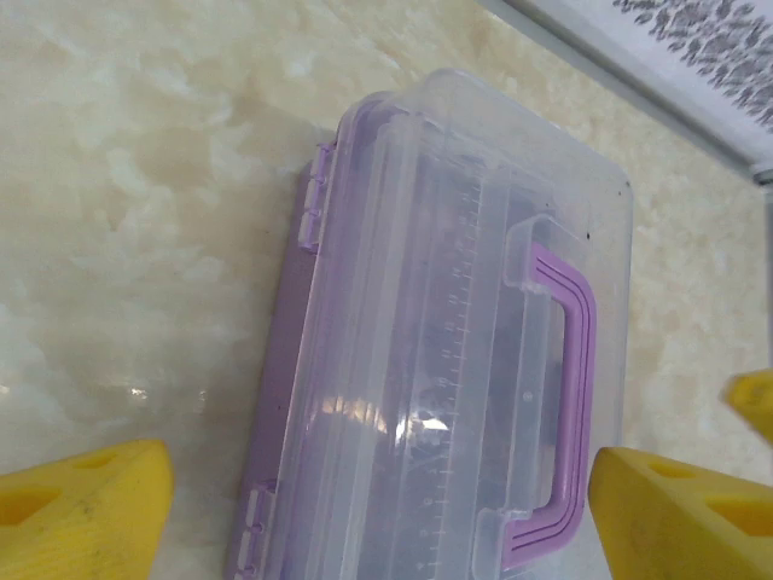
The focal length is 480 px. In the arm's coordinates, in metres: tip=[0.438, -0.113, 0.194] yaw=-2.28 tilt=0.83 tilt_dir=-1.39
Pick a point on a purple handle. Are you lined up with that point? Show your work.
Purple handle: pixel (548, 531)
Going straight down, the gripper lands at: (182, 403)
Error right in the picture ≈ 0.121 m
Error up in the picture ≈ -0.048 m
Picture right, in the arm's axes = (cos(yaw), sin(yaw)) = (cos(-2.28), sin(-2.28)) = (-0.651, -0.759)
Picture up, in the arm's axes = (-sin(yaw), cos(yaw)) = (0.759, -0.651)
Move = error right × picture right + error up × picture up = 0.121 × (-0.651, -0.759) + (-0.048) × (0.759, -0.651) = (-0.115, -0.061) m
Target = tip + move = (0.438, -0.113) + (-0.115, -0.061) = (0.323, -0.174) m
Distance to move = √((-0.115)² + (-0.061)²) = 0.130 m
Lined up (within 0.02 m)? 0.130 ≥ 0.02, so no
